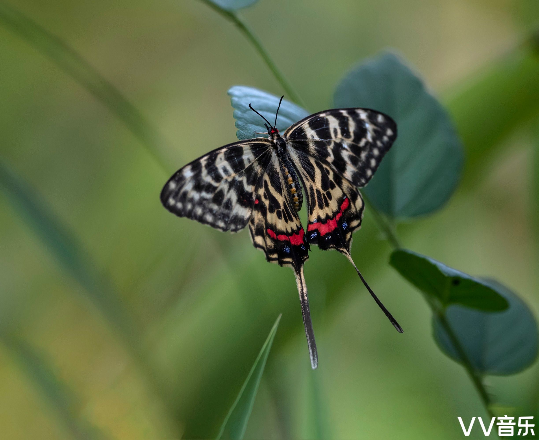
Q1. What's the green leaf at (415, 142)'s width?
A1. about 0.027 m

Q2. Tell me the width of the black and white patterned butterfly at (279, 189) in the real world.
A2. about 0.058 m

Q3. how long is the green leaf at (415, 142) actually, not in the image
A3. about 0.041 m

